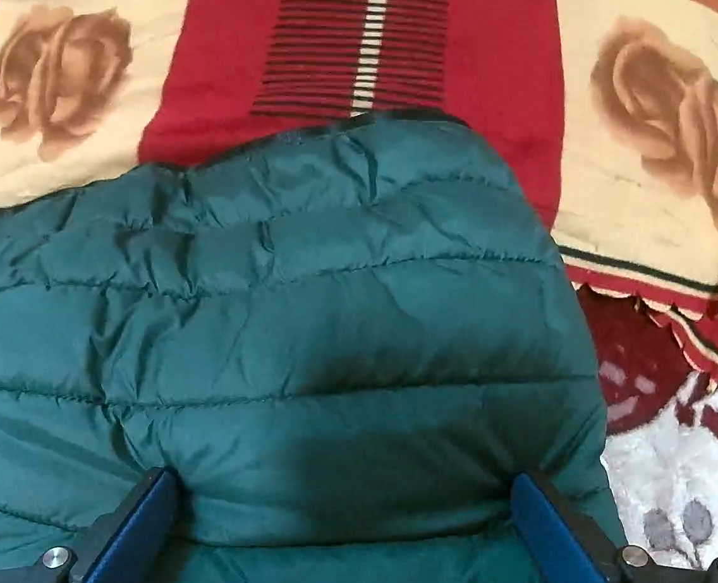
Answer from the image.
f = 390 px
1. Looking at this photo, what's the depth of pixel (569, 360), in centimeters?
approximately 10.7 cm
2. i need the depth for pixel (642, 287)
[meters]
approximately 0.216 m
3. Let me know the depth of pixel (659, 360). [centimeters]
approximately 20.4 cm
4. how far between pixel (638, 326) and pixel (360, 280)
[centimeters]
approximately 21.8 cm
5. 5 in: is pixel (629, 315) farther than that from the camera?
yep
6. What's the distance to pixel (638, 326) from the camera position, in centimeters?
approximately 21.9 cm
